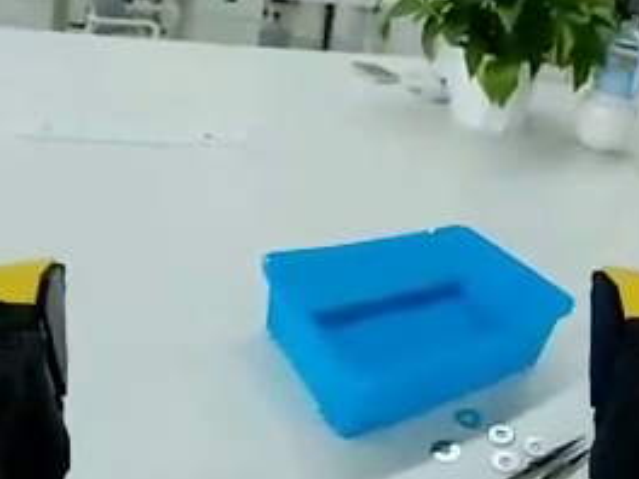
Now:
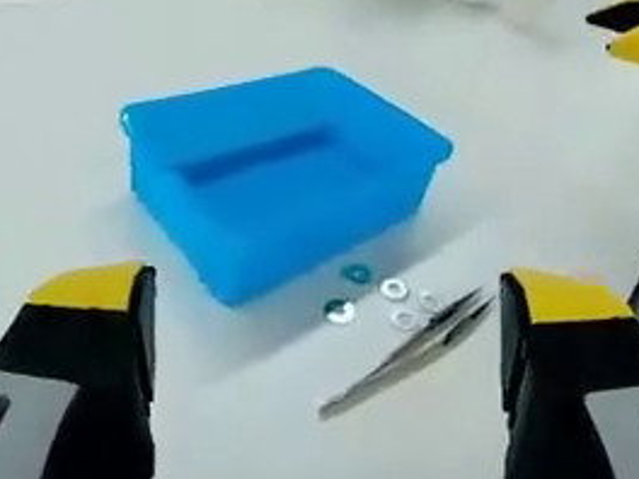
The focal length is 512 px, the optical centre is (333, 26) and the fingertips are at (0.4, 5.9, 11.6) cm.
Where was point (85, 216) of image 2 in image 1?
[219, 350]
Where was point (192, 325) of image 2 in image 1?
[304, 448]
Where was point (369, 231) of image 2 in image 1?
[485, 379]
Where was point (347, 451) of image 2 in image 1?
out of view
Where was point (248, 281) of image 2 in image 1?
[365, 417]
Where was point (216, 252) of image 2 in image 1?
[340, 390]
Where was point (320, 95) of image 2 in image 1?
[453, 252]
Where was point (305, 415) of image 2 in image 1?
out of view
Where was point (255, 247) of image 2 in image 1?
[376, 388]
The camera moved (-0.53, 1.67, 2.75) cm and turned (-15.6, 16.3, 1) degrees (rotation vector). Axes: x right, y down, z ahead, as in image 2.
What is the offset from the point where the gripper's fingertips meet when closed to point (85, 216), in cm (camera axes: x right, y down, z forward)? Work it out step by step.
Match in image 1: (219, 350)
Lens distortion: too large to triangulate
Depth ≈ 25.0 cm
Right of the camera ≈ -14.0 cm
Down from the camera ≈ 10.7 cm
Offset = (right, down, depth) - fingertips = (-14.0, 10.7, 25.0) - (0.4, 5.9, 11.6) = (-14.4, 4.8, 13.4) cm
Between the fingers? no
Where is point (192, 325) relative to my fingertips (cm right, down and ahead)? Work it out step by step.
Match in image 1: (304, 448)
Lens distortion: too large to triangulate
Depth ≈ 20.4 cm
Right of the camera ≈ -6.6 cm
Down from the camera ≈ 14.0 cm
Offset = (right, down, depth) - fingertips = (-6.6, 14.0, 20.4) - (0.4, 5.9, 11.6) = (-7.0, 8.1, 8.8) cm
Between the fingers? no
